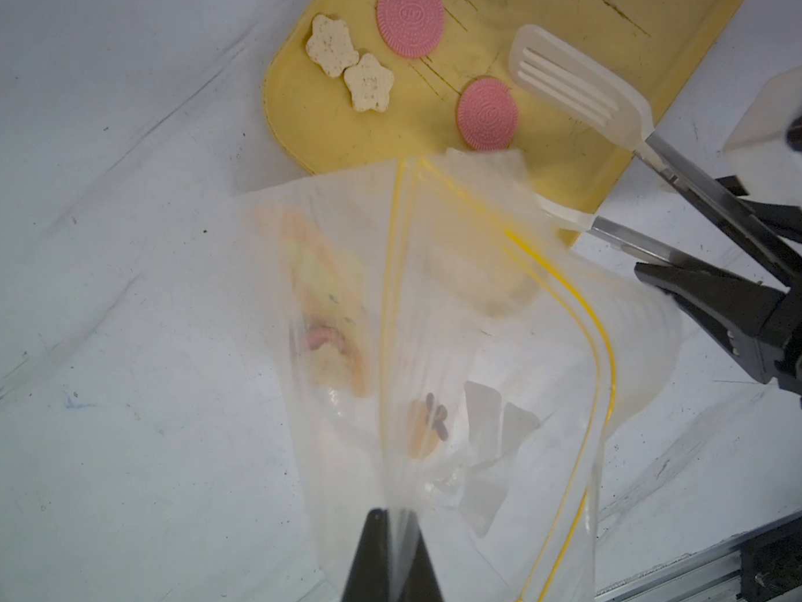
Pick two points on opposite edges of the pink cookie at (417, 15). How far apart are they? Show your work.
Real span ~ 4.2 cm
Edges: (376, 15), (444, 15)
Apparent span = 444 - 376 = 68 px
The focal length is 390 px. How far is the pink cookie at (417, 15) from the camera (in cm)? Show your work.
Distance from the camera = focal length * real span / apparent span = 390 * 4.2 / 68 = 24.1 cm
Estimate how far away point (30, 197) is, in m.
0.212
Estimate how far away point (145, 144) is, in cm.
21.9
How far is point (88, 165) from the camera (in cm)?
21.5
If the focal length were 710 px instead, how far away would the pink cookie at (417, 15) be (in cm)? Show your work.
Distance from the camera = focal length * real span / apparent span = 710 * 4.2 / 68 = 43.9 cm
